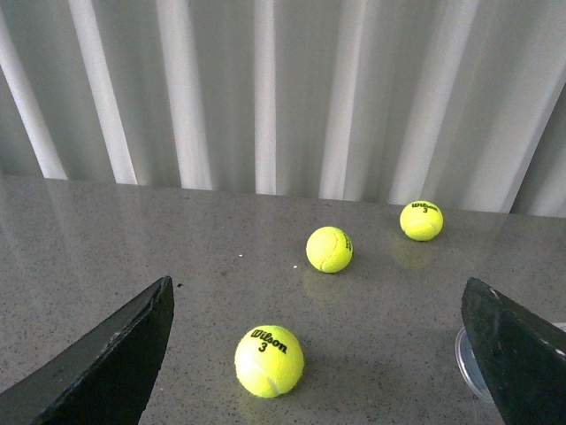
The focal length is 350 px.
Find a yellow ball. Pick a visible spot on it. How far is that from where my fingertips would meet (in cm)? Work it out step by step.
Where the fingertips would meet: at (313, 292), depth: about 10.2 cm
Yellow ball: at (268, 359), depth: about 32.2 cm
Ahead = object depth - fingertip depth = 32.2 - 10.2 = 22.0 cm
Right of the fingertips: about -2.2 cm
Down from the fingertips: about 10.8 cm
Total distance = sqrt(ahead^2 + right^2 + down^2) = sqrt(22.0^2 + (-2.2)^2 + 10.8^2) = 24.6 cm
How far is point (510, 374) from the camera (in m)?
0.081
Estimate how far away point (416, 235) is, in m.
0.586
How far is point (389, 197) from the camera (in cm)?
70.9
